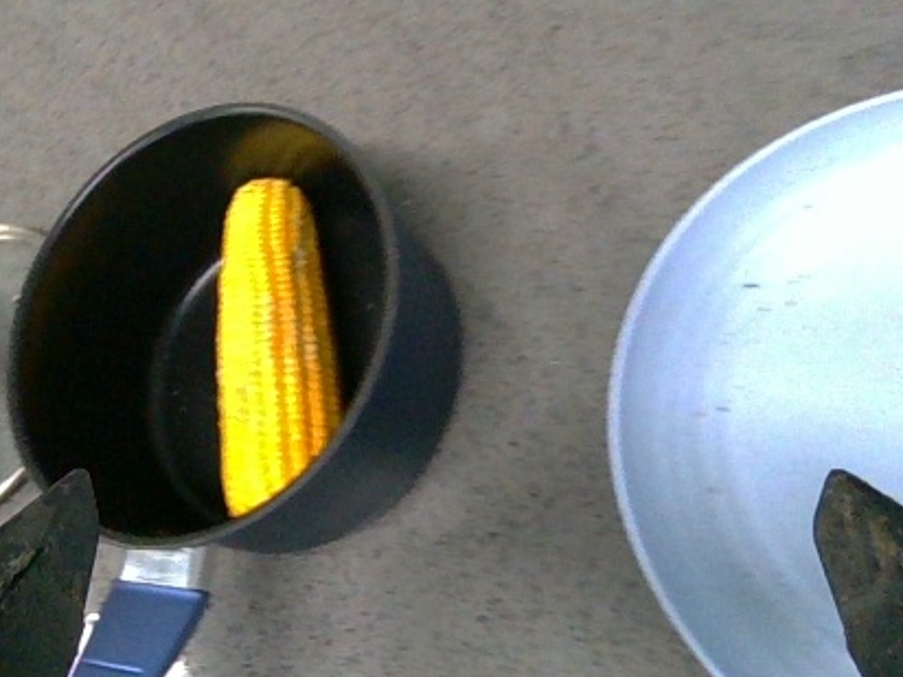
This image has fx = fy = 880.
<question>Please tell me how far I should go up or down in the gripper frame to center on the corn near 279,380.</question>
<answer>13 centimetres down</answer>
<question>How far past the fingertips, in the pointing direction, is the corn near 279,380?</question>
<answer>20 centimetres</answer>
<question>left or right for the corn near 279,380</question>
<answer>left</answer>
